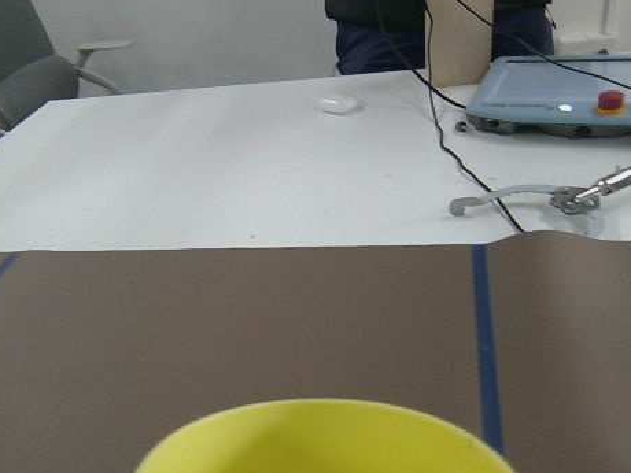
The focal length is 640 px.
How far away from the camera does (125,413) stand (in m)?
0.38

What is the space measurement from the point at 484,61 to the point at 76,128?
24.45 inches

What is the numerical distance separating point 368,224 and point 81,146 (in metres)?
0.50

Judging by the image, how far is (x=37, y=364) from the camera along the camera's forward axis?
42.4cm

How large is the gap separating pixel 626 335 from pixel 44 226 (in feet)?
2.03

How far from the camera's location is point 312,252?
49.9 centimetres

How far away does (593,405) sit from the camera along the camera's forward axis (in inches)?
13.73

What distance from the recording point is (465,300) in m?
0.43

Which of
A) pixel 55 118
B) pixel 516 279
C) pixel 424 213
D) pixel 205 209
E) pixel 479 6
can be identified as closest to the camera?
pixel 516 279

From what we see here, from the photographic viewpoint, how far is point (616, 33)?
1.24 m

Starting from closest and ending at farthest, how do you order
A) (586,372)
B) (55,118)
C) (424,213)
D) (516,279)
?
(586,372) < (516,279) < (424,213) < (55,118)

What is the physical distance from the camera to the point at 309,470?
147mm

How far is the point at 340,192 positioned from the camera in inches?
28.83

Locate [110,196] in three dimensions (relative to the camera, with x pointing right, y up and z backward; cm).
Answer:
(-25.7, 5.0, -78.9)

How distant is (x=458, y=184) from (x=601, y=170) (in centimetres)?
14.4

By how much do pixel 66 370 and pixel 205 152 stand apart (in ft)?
1.61

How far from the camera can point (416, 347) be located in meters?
0.40

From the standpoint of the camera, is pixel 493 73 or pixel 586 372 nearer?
pixel 586 372

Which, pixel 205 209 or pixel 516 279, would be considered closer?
pixel 516 279

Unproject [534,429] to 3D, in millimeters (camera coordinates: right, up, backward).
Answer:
(115, -102, -338)

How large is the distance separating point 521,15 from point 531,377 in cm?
76.2

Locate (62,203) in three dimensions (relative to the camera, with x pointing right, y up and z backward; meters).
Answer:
(-0.319, 0.042, -0.789)

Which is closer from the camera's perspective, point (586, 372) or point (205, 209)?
point (586, 372)
